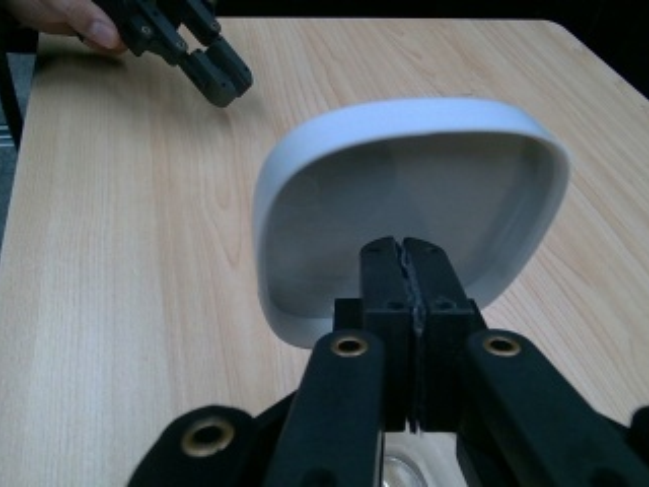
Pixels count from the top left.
### Can you tell how much farther the camera is from the spot at pixel (94, 53) than from the spot at pixel (503, 181)? [centimetres] Roughly is fine. Answer in a sentence.
That's about 30 centimeters.

### Give the range difference of the spot at pixel (574, 313) relative to the spot at pixel (343, 368). [centimetres] Roughly is fine. Answer in a sentence.
That's about 21 centimeters.

### I'd like the distance from the camera to the spot at pixel (593, 384). [centimetres] Roughly is fine. Tell me briefly.
25 centimeters from the camera.

### Need depth of the spot at pixel (197, 384) from the camera. [centimetres] Roughly is fine. Tell me briefly.
About 23 centimeters from the camera.

### depth from camera for the spot at pixel (428, 449)
[centimetres] Roughly is fine. Tell me briefly.
Somewhere near 22 centimeters.

### Between the spot at pixel (94, 53) and the spot at pixel (574, 313), what's the distance? [centimetres] Roughly is fine. Answer in a sentence.
It's about 44 centimeters.

### Measure the straight-line distance from the spot at pixel (197, 384) to the spot at pixel (593, 384). [centimetres] Roughly is fine. Tell me briefly.
~22 centimeters

